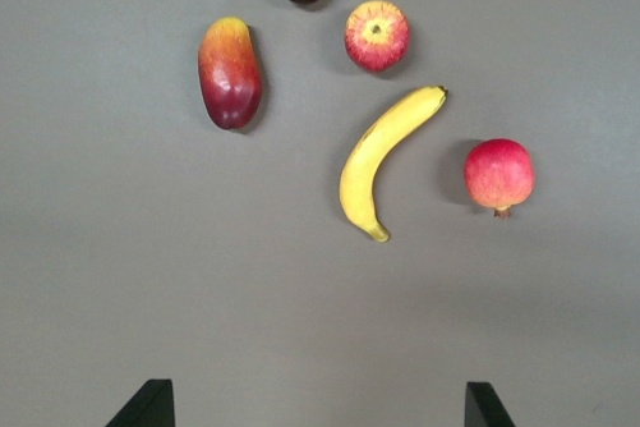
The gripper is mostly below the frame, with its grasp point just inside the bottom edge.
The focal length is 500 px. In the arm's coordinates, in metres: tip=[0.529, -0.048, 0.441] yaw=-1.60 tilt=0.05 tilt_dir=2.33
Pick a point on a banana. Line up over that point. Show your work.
Banana: pixel (420, 105)
Where the gripper would land: (354, 226)
Error right in the picture ≈ 0.076 m
Error up in the picture ≈ 0.139 m
Picture right, in the arm's axes = (cos(yaw), sin(yaw)) = (cos(-1.60), sin(-1.60)) = (-0.029, -1.000)
Picture up, in the arm's axes = (-sin(yaw), cos(yaw)) = (1.000, -0.029)
Move = error right × picture right + error up × picture up = 0.076 × (-0.029, -1.000) + 0.139 × (1.000, -0.029) = (0.137, -0.080) m
New position = tip + move = (0.529, -0.048) + (0.137, -0.080) = (0.666, -0.128) m
Length of the move = √(0.137² + (-0.080)²) = 0.159 m
Lined up before the move (within 0.02 m)? 0.159 ≥ 0.02, so no
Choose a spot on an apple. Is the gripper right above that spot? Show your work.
Apple: pixel (376, 35)
Where the gripper would land: (354, 226)
Error right in the picture ≈ 0.027 m
Error up in the picture ≈ 0.209 m
Picture right, in the arm's axes = (cos(yaw), sin(yaw)) = (cos(-1.60), sin(-1.60)) = (-0.029, -1.000)
Picture up, in the arm's axes = (-sin(yaw), cos(yaw)) = (1.000, -0.029)
Move = error right × picture right + error up × picture up = 0.027 × (-0.029, -1.000) + 0.209 × (1.000, -0.029) = (0.208, -0.033) m
New position = tip + move = (0.529, -0.048) + (0.208, -0.033) = (0.737, -0.081) m
Length of the move = √(0.208² + (-0.033)²) = 0.211 m
Lined up (within 0.02 m)? 0.211 ≥ 0.02, so no
